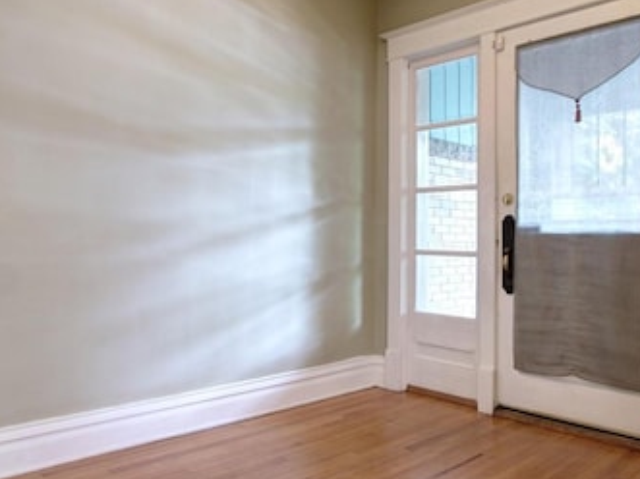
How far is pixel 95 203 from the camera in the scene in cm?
252

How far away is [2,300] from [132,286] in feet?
1.72

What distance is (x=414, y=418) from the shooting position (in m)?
3.01

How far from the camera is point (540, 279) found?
9.53ft

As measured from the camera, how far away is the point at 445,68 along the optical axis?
3458 mm

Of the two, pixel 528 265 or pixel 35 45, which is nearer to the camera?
pixel 35 45

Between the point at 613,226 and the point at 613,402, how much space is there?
2.72ft

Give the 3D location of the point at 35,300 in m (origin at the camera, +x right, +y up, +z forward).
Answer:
(-1.15, -0.25, 2.36)

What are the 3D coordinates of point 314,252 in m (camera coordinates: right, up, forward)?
(-0.03, -0.08, 3.41)

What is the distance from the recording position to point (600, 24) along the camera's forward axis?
2.71m

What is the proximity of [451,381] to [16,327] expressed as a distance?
228cm

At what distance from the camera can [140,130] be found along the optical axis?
2.65 meters

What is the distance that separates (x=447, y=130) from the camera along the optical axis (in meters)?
3.42

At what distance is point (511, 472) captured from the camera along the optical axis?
2.29 meters

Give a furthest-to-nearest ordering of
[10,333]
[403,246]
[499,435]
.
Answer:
[403,246], [499,435], [10,333]

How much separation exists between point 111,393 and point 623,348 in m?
2.34

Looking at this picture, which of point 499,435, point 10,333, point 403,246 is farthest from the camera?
point 403,246

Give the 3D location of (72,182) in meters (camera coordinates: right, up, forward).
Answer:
(-1.05, 0.24, 2.45)

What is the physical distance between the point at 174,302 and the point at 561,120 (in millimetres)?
2105

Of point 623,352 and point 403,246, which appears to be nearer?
point 623,352

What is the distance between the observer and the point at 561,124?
2.82 m

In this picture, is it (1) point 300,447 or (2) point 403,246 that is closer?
(1) point 300,447

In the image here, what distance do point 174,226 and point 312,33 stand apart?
4.85 ft
